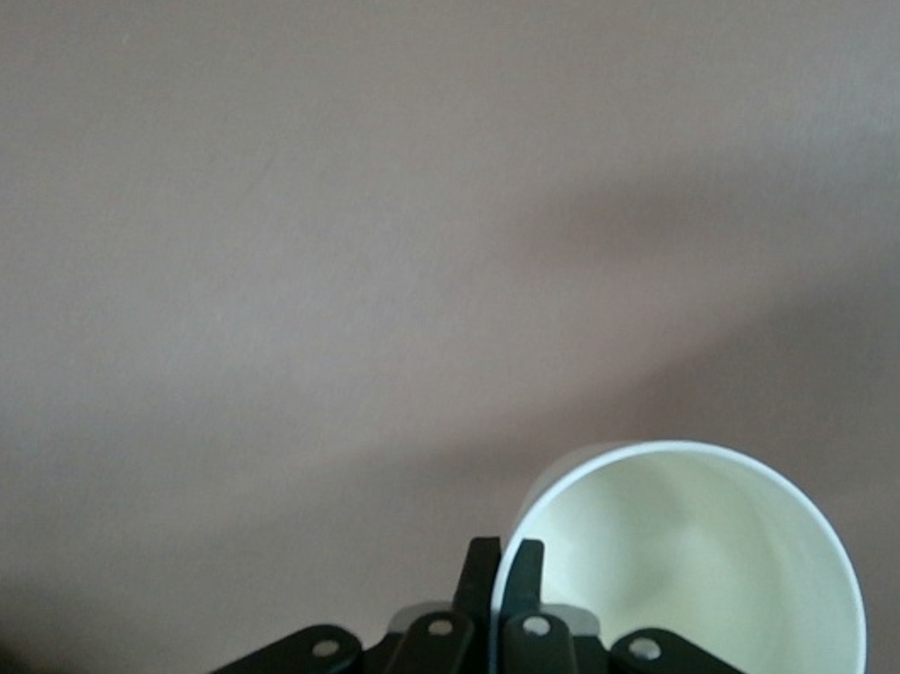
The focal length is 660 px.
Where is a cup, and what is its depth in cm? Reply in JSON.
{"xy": [685, 539], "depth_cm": 21.0}
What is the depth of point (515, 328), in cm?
26.8
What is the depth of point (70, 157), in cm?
25.9
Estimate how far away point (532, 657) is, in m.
0.109
